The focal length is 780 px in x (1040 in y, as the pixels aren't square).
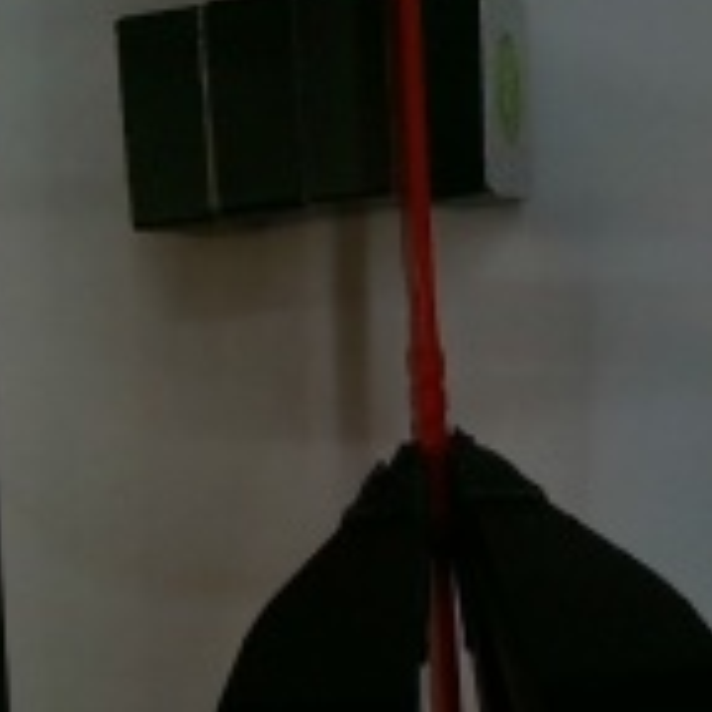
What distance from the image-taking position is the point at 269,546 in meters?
0.22

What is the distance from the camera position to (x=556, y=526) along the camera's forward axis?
0.10 m

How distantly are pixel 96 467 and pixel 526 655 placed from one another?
0.585 ft

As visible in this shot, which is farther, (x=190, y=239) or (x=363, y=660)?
(x=190, y=239)

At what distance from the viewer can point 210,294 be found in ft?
0.72

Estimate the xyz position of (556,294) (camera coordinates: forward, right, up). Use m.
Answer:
(0.200, 0.052, 0.012)

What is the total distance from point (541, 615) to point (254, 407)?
14.5 centimetres

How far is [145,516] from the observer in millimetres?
229

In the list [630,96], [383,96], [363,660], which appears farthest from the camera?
[630,96]

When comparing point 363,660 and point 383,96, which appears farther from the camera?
point 383,96

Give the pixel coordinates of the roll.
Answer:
(407, 126)

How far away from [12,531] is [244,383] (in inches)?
3.22

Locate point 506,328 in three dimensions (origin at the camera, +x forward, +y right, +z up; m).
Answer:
(0.203, 0.040, 0.005)

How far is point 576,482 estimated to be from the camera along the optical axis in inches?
7.99

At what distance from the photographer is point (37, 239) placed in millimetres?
228

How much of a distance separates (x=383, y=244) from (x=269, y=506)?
64 millimetres

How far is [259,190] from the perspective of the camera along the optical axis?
167 millimetres

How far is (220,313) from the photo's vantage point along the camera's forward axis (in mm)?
219
